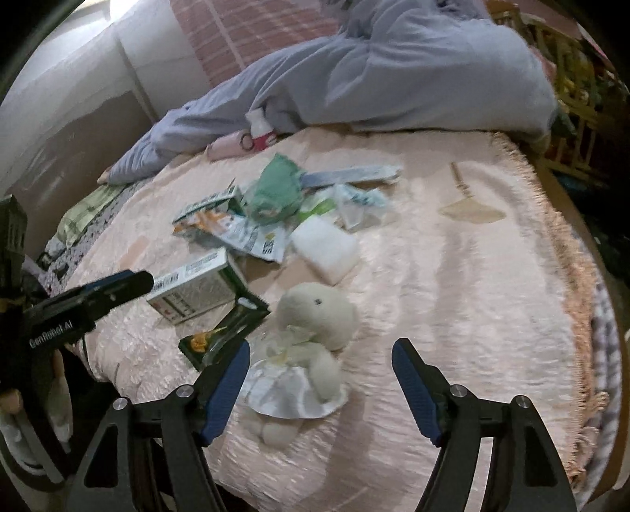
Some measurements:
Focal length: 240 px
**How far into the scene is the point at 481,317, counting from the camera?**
I'd estimate 138 millimeters.

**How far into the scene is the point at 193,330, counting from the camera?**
I'd estimate 225 millimeters.

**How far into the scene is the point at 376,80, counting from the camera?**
I'd estimate 239 millimeters.

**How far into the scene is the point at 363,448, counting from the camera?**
I'd estimate 114 millimeters.

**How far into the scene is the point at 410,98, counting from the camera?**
I'd estimate 238 millimeters.

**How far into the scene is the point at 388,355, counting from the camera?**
I'd estimate 149 millimeters.

